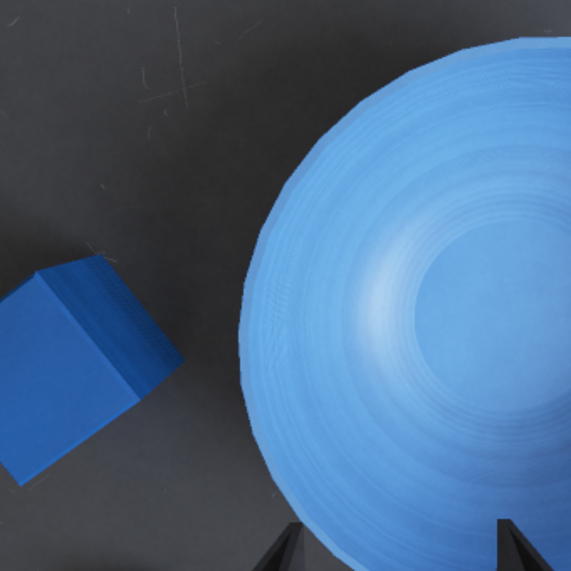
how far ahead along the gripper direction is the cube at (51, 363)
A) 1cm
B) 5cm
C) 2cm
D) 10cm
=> D
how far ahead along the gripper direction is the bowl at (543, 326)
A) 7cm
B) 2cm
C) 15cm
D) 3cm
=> C
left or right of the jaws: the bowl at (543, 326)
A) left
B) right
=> B
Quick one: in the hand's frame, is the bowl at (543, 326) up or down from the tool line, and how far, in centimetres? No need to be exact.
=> 1cm up
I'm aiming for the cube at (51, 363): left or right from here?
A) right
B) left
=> B
